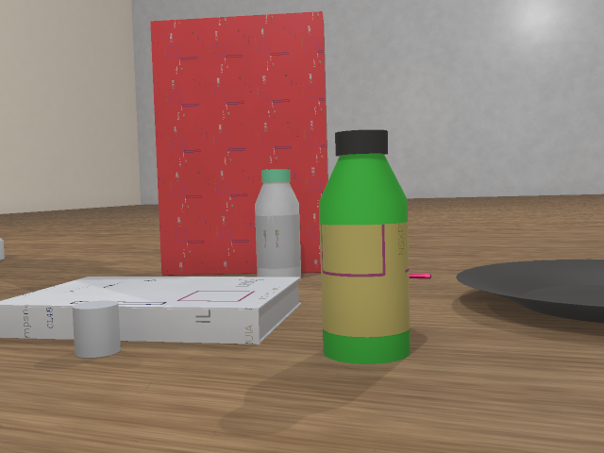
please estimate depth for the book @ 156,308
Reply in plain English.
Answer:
About 40.6 cm.
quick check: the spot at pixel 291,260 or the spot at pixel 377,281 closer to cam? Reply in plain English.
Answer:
I'd say the spot at pixel 377,281.
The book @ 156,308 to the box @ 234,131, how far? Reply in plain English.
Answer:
Straight line: 33.8 cm.
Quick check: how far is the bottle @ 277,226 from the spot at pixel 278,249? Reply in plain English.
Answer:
2.3 cm
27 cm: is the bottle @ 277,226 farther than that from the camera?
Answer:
yes
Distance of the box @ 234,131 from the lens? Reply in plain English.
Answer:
Looks like 70.4 cm.
